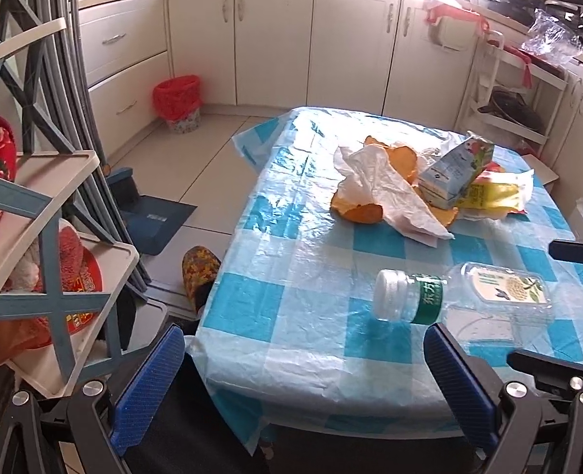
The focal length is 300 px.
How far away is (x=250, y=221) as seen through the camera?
308 millimetres

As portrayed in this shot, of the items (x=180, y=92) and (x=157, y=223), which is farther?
(x=180, y=92)

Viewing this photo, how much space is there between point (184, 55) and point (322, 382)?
160.5 centimetres

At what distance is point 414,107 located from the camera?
1230 millimetres

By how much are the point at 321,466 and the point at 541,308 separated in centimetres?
50.9

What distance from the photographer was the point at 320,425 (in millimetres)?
222

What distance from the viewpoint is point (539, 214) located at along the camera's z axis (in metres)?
0.350

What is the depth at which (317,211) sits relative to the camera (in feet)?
1.079

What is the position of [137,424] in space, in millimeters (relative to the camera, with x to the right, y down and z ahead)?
(-46, 55, 66)

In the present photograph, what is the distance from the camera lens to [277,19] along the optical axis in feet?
3.545

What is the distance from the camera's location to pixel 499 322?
0.742ft

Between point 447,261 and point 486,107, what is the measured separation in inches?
39.13

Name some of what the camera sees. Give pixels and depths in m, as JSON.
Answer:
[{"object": "red-lined bin", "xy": [177, 104], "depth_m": 1.238}]

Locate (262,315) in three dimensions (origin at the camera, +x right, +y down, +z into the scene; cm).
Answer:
(-2.4, 6.3, 23.3)

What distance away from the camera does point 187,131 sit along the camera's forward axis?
54.00 inches

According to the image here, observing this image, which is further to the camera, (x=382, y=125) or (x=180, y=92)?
(x=180, y=92)

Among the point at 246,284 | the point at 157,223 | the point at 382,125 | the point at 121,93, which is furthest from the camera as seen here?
the point at 121,93

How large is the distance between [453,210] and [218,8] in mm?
1405
